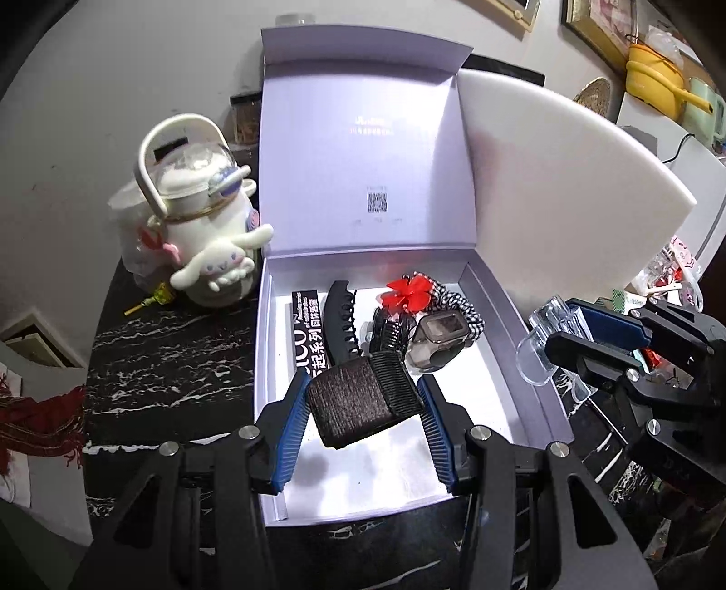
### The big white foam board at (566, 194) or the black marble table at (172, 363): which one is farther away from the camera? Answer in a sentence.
Between the big white foam board at (566, 194) and the black marble table at (172, 363), the greater distance from the camera belongs to the black marble table.

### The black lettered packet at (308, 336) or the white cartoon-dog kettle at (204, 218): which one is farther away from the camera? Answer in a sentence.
Between the black lettered packet at (308, 336) and the white cartoon-dog kettle at (204, 218), the greater distance from the camera belongs to the black lettered packet.

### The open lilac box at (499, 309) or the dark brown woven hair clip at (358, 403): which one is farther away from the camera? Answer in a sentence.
Between the open lilac box at (499, 309) and the dark brown woven hair clip at (358, 403), the greater distance from the camera belongs to the open lilac box.

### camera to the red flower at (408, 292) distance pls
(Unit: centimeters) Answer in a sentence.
The distance from the camera to the red flower at (408, 292) is 26.5 cm.

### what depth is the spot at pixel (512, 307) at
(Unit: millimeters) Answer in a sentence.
The spot at pixel (512, 307) has a depth from the camera of 232 mm.

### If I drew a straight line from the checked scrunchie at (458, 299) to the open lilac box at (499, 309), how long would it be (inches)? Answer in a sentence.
The 3D distance between the checked scrunchie at (458, 299) and the open lilac box at (499, 309) comes to 1.7 in.

